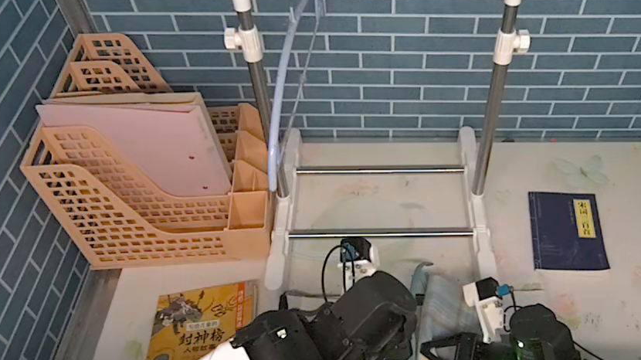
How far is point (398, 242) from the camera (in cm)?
107.1
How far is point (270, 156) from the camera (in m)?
0.731
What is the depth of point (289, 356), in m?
0.505
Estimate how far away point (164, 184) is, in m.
0.997
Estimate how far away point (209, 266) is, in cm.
101.4
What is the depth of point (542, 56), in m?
1.109
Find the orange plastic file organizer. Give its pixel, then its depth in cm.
(111, 216), 91.5 cm
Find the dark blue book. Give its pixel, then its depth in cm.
(568, 229), 108.7 cm
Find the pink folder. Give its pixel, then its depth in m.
(171, 149), 0.917 m
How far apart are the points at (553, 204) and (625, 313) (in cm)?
24.8
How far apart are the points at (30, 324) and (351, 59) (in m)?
0.713
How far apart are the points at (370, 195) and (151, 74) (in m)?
0.482
